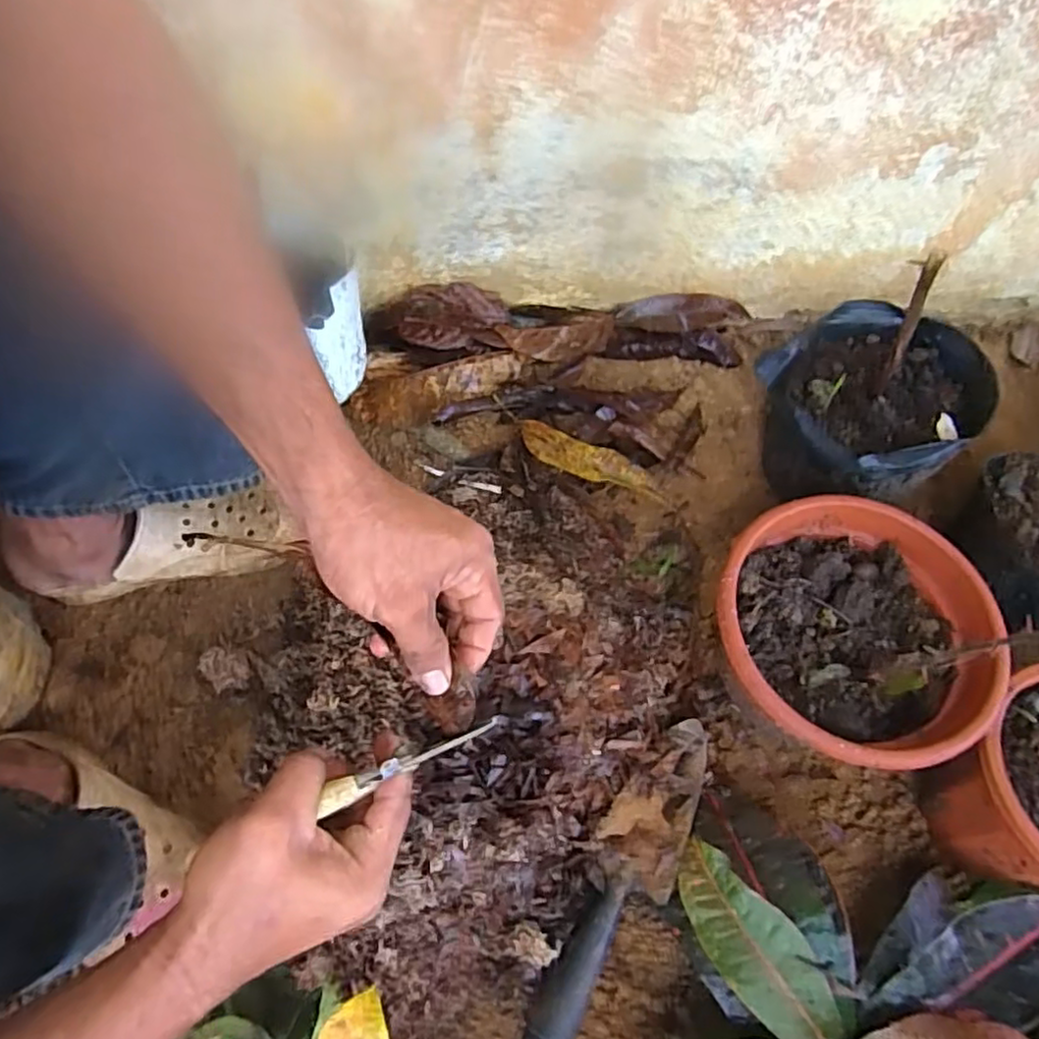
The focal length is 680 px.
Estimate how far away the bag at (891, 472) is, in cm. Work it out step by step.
Edges: (764, 398), (999, 397)
Actual size ≈ 22.0 cm
Size in the image = sqrt((999 - 764)^2 + (398 - 397)^2) = 235 px
Distance from the camera = focal length * actual size / size in the image = 680 * 22.0 / 235 = 63.7 cm
